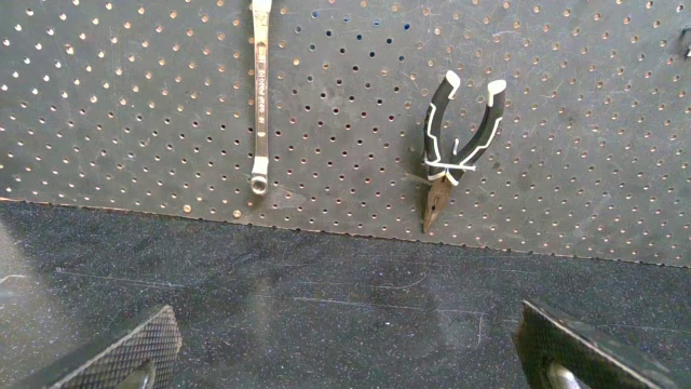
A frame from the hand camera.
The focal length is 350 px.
Q1. I need the approach-axis distance from the fingertips to the pegboard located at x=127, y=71. Give it in mm.
A1. 242

Q2. Straight-line distance, gripper fingertips to the pliers (mm)?
A2. 242

Q3. Tell me the sideways distance I'd have to cover to line up with the pegboard. Give it in mm.
A3. 203 to the left

